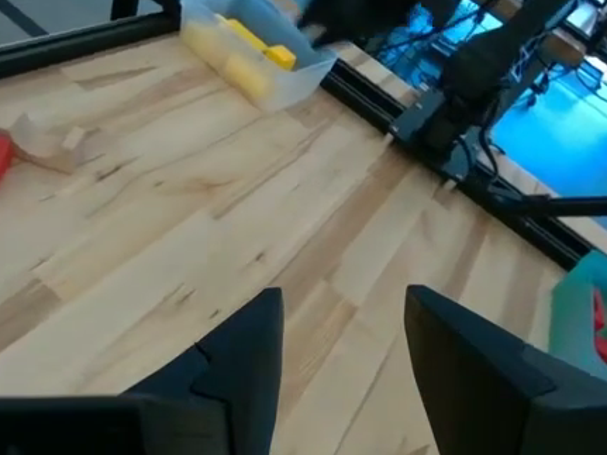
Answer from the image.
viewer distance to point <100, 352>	32 centimeters
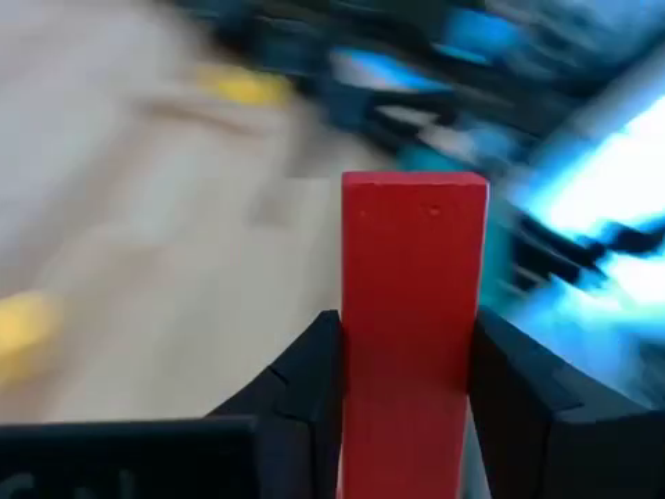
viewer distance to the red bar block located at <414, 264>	9 centimeters
